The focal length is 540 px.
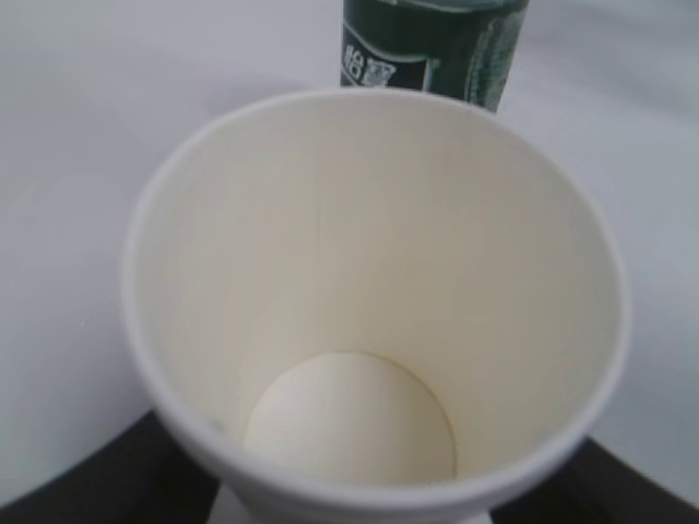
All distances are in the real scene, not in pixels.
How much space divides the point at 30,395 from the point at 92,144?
0.384ft

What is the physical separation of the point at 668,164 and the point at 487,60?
0.387ft

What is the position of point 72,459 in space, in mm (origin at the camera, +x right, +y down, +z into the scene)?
(-69, 53, 135)

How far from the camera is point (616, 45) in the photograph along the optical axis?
32.1 centimetres

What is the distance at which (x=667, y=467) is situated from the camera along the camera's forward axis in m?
0.139

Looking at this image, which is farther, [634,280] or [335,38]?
[335,38]

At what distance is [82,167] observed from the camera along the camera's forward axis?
213 millimetres

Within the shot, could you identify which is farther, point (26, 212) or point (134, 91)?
point (134, 91)

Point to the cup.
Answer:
(360, 273)

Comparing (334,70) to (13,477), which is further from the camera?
(334,70)

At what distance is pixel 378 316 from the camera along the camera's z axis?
0.473 feet

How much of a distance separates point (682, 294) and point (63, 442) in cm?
19.3

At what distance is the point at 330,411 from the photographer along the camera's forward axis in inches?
5.74

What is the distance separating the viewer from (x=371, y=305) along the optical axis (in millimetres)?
141

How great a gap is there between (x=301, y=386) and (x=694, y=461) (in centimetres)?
10.5

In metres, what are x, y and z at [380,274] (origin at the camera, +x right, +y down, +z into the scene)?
(0.008, 0.007, 0.131)

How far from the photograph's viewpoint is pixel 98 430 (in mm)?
140

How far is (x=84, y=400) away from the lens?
14.5cm
